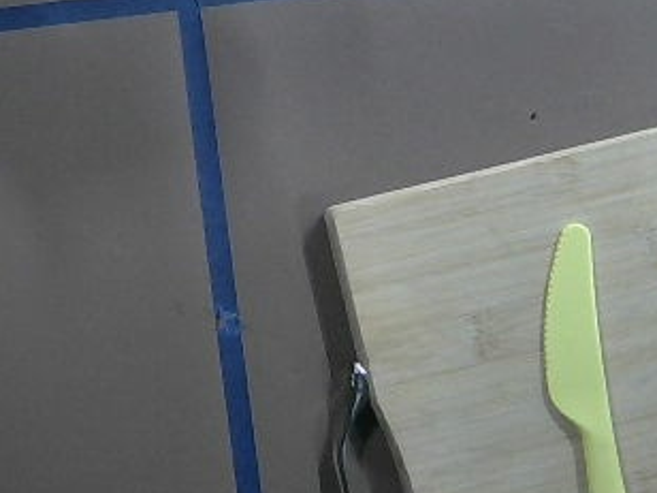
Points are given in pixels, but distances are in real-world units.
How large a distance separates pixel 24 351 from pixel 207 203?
0.095m

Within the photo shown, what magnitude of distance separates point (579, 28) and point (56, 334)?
25.0 cm

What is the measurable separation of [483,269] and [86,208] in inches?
6.33

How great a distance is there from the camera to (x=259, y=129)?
1.330 feet

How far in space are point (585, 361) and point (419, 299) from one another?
2.72 inches

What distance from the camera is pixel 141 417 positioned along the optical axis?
40.1 centimetres

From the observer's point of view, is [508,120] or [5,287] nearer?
[5,287]

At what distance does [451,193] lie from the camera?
40.4 cm

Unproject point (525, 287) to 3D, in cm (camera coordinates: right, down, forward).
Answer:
(7.7, 1.5, 40.8)

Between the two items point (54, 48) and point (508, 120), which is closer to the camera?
point (54, 48)

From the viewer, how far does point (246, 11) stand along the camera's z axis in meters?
0.404

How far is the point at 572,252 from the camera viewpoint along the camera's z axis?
0.410 meters

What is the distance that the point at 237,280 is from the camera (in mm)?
405

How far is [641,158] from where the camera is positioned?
414mm

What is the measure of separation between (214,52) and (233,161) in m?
0.046

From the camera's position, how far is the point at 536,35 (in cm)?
42.1

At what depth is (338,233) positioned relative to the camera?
399 mm

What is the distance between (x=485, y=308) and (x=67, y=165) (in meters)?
0.177

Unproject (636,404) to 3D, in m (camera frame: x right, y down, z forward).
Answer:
(0.120, 0.061, 0.415)

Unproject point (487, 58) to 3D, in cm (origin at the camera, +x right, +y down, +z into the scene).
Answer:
(6.6, -7.8, 41.8)
